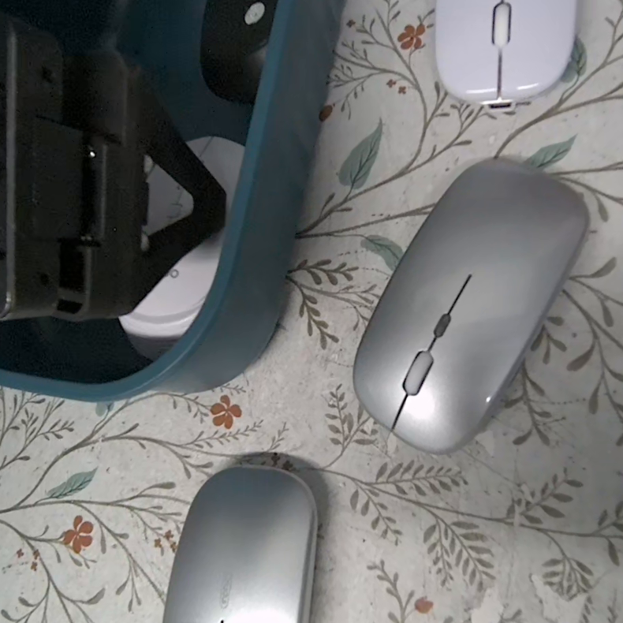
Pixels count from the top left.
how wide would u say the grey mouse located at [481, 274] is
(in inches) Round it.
2 inches
